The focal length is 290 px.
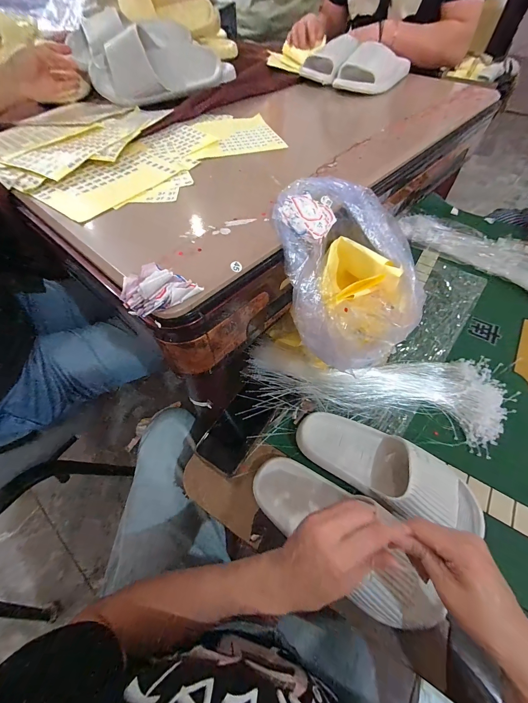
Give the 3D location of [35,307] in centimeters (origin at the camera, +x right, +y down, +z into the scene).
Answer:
(-48.7, -9.3, 61.8)

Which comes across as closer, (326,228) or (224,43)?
(326,228)

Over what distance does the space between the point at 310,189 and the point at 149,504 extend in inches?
21.18

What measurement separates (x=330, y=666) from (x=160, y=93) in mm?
1031

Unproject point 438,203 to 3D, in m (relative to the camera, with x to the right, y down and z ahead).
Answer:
(0.481, -0.410, 0.800)

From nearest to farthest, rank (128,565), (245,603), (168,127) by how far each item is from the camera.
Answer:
(245,603)
(128,565)
(168,127)

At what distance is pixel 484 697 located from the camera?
0.29m

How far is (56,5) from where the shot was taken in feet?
3.06

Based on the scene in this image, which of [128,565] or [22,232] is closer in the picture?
[128,565]

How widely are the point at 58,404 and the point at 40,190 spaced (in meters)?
0.33

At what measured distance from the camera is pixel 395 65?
0.69m

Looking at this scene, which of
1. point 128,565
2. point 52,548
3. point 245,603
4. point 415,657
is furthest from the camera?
point 52,548

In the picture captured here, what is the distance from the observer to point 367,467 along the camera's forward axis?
1.388 ft

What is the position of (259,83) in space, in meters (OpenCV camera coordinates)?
(-0.011, -0.620, 0.669)

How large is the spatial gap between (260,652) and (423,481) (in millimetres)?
268

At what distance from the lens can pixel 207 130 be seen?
0.53 metres

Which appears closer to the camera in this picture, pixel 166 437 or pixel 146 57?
pixel 166 437

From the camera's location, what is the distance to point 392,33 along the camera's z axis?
75.6 cm

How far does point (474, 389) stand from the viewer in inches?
19.01

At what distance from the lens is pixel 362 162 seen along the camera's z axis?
1.516ft

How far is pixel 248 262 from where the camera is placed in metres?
0.32

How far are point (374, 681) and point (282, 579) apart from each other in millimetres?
254

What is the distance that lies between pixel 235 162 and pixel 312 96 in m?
0.39
